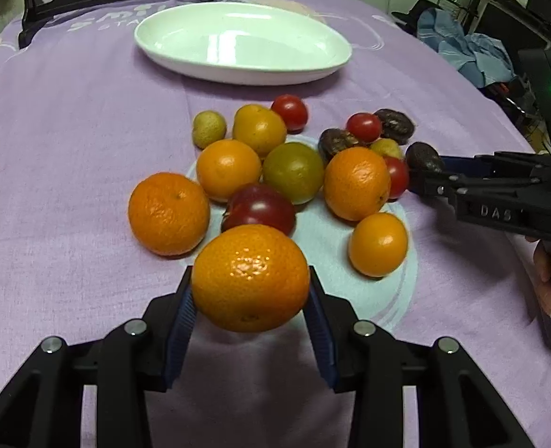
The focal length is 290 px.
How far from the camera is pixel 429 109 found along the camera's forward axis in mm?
303

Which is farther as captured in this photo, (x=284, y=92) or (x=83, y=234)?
(x=284, y=92)

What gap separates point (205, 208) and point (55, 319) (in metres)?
0.103

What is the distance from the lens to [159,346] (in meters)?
0.071

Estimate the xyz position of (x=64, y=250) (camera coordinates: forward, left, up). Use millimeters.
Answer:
(135, 120, -18)

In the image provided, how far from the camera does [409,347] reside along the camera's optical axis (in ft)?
0.245

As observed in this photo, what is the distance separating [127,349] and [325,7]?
0.616m

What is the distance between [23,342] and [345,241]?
197mm

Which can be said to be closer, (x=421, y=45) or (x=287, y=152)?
(x=287, y=152)

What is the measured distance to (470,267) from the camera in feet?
0.599

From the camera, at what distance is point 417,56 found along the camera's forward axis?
0.407 meters

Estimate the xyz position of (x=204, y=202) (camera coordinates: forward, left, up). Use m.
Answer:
(0.147, 0.037, 0.011)

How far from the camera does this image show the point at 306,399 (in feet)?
0.395

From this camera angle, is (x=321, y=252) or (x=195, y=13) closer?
(x=321, y=252)

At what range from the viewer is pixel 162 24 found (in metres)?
0.287

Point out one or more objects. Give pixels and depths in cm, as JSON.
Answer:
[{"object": "purple cloth", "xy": [36, 181], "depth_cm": 15.2}]

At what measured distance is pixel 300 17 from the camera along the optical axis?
346mm

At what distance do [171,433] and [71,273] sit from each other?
3.88 inches
